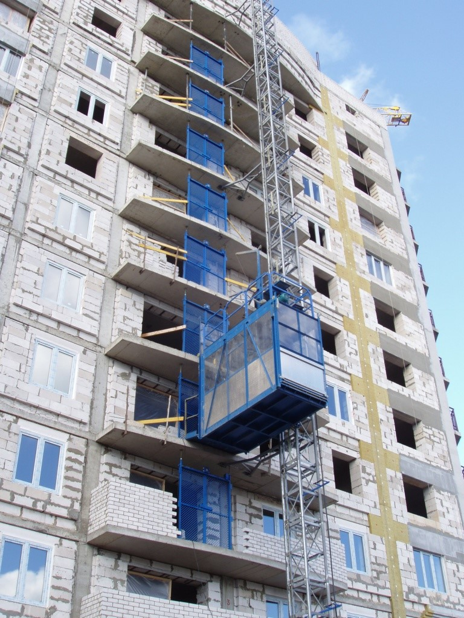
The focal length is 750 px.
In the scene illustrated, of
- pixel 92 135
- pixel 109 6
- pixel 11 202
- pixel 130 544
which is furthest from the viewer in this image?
pixel 109 6

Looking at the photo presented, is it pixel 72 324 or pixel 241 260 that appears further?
pixel 241 260

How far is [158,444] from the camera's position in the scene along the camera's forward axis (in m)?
21.2

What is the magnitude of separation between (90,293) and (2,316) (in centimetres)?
334

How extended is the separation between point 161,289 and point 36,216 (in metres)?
4.68

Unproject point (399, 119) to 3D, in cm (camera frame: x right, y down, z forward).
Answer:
(1441, -1628, 6412)

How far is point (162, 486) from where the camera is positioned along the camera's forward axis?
2211 centimetres

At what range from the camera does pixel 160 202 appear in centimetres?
2788

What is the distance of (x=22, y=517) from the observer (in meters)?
18.2

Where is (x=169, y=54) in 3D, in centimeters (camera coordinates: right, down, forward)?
(-282, -1150, 3362)

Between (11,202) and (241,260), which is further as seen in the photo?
(241,260)

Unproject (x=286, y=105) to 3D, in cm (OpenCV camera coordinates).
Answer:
(267, -993, 3644)

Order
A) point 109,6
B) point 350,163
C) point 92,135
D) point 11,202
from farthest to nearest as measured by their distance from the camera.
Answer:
point 350,163
point 109,6
point 92,135
point 11,202

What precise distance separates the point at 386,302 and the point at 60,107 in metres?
18.1

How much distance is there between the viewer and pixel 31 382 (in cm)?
2031

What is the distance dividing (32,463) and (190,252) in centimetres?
1035

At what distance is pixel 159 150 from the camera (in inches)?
1089

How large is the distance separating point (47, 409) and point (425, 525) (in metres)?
16.9

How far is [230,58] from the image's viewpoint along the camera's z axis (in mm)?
35219

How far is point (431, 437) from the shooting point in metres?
33.3

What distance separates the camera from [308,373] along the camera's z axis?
73.0 feet

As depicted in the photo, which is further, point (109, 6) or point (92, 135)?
point (109, 6)

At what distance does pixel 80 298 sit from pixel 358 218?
19361 mm
